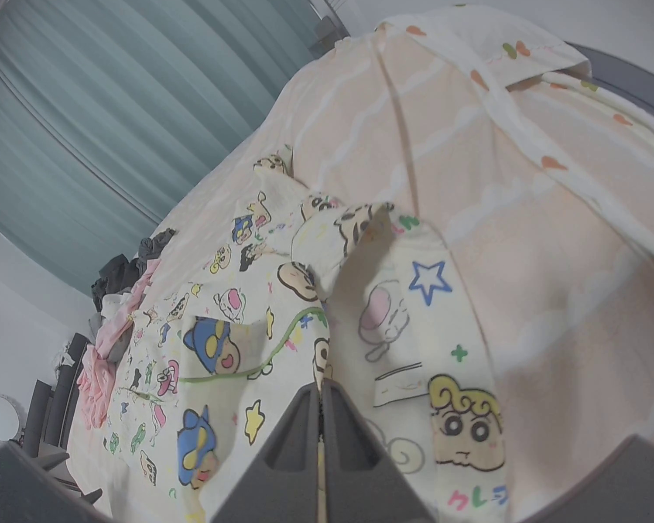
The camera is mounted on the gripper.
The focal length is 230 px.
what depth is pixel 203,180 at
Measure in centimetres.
I'd estimate 105.5 centimetres.
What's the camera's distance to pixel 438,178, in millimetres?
Around 150 millimetres.
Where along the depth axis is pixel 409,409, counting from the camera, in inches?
Its depth is about 3.6 inches.
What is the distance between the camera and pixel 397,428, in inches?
The depth is 3.4 inches.
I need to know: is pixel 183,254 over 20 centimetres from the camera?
yep
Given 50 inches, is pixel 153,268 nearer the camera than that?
yep
